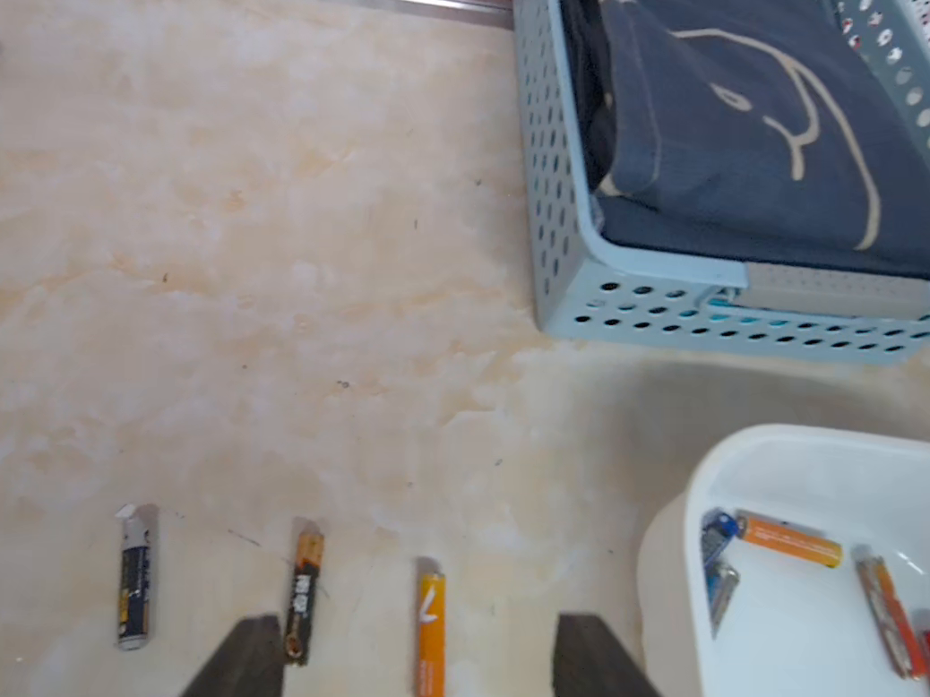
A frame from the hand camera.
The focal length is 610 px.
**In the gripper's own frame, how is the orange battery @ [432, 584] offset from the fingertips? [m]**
In the gripper frame, the offset from the fingertips to the orange battery @ [432, 584] is 0.007 m to the right, 0.110 m down and 0.103 m forward.

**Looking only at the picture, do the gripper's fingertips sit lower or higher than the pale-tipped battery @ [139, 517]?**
In the picture, the gripper's fingertips appear lower than the pale-tipped battery @ [139, 517].

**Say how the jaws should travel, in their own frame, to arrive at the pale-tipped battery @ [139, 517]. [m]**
Using the gripper's own axes, the move from the fingertips to the pale-tipped battery @ [139, 517] is 0.110 m to the left, 0.092 m down and 0.119 m forward.

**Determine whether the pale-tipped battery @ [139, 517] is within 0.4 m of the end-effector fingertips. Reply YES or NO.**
YES

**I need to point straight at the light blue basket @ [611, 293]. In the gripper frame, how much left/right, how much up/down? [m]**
To center the light blue basket @ [611, 293] on the tool axis, the gripper moves 0.086 m to the right and 0.026 m down.

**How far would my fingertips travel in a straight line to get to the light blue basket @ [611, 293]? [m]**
The fingertips are 0.197 m from the light blue basket @ [611, 293].

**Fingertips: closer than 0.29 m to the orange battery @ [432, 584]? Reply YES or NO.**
YES

